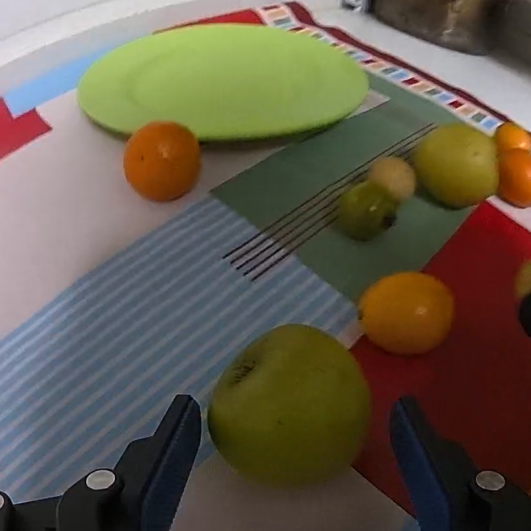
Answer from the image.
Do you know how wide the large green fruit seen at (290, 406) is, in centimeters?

approx. 4.6 cm

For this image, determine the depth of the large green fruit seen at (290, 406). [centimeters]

approx. 9.9 cm

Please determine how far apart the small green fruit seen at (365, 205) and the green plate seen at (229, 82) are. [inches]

approx. 7.0 in

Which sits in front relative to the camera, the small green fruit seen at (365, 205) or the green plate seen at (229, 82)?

the small green fruit

